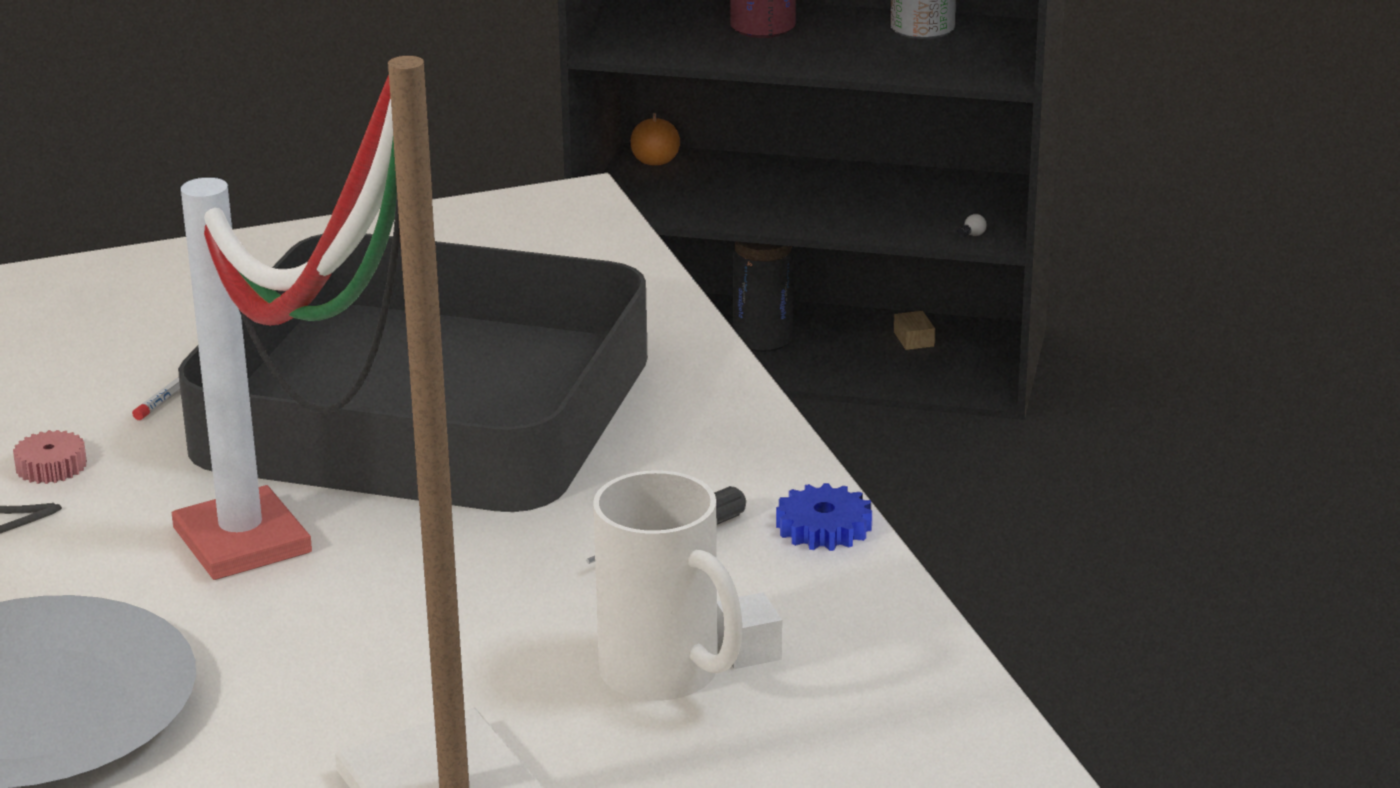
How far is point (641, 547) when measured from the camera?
1.45 meters

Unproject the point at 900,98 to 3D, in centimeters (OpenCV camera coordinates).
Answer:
(24.2, -35.6, 323.8)

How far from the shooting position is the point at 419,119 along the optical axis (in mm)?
1220

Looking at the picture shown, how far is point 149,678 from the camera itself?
150.6 cm

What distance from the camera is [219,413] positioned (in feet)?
5.23

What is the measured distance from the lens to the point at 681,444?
1753mm

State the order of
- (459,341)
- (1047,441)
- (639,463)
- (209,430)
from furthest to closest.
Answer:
(1047,441)
(459,341)
(639,463)
(209,430)

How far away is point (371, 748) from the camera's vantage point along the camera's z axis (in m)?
1.44

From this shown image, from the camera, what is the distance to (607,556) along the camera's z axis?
1469mm

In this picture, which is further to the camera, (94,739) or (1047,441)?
(1047,441)

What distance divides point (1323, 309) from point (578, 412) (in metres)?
1.89

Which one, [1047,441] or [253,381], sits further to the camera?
[1047,441]

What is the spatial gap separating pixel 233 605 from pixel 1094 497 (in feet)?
5.14

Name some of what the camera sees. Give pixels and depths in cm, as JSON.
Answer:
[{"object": "block", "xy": [755, 631], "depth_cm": 151.9}, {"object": "mug", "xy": [661, 586], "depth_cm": 146.4}]

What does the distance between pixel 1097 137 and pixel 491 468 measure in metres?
2.35

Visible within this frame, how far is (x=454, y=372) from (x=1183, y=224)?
1.96 m

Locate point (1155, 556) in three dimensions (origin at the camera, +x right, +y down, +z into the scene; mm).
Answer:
(487, 174, 2874)

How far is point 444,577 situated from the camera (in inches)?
52.59
